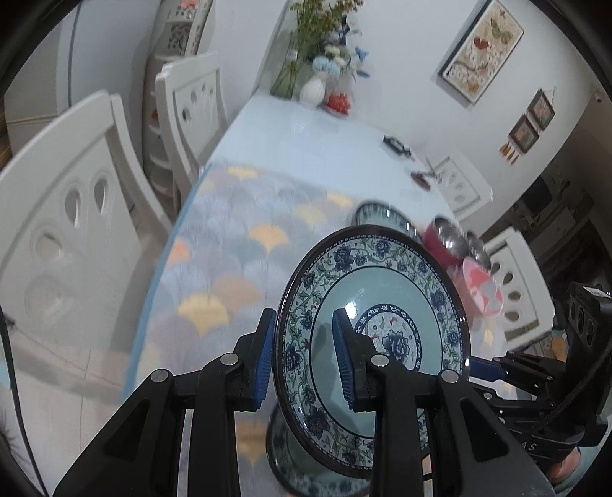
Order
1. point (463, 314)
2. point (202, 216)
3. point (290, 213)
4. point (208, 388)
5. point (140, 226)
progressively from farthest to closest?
point (140, 226), point (290, 213), point (202, 216), point (463, 314), point (208, 388)

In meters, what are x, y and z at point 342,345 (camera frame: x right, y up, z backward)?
(0.016, -0.038, -0.093)

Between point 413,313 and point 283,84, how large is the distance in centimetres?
90.8

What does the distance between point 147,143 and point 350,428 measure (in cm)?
129.0

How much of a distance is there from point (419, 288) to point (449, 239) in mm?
393

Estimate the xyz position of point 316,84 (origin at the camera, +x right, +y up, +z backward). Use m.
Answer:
(0.051, 0.643, -0.714)

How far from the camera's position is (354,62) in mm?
673

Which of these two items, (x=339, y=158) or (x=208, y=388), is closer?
(x=208, y=388)

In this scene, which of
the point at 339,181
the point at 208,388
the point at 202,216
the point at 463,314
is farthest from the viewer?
the point at 339,181

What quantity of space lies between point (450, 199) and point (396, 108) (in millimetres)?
482

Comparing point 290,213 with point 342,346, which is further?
point 290,213

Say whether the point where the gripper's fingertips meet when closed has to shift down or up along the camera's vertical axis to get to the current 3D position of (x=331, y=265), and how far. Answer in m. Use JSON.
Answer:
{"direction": "up", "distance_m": 0.028}

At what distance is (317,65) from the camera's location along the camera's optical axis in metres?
0.64

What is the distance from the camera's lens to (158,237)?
1.350 feet

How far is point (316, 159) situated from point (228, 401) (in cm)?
55.2

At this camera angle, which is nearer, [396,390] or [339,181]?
[396,390]

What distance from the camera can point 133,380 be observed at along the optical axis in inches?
6.30

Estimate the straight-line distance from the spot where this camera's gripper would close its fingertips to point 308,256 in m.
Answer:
0.03

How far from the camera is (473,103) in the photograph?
73.7 centimetres

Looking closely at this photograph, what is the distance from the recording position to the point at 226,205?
33.1cm

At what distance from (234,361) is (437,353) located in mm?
160

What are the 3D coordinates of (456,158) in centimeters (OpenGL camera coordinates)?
(68.8, 43.3, -82.4)

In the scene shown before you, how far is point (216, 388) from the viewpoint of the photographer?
2.40 inches

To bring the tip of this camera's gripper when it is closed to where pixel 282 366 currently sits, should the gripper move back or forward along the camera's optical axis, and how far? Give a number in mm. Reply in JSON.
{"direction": "back", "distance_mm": 26}

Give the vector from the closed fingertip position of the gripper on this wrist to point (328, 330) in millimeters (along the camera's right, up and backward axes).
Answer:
(15, -10, -1)

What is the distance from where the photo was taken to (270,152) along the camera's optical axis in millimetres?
481

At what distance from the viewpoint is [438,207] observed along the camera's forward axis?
0.68 meters
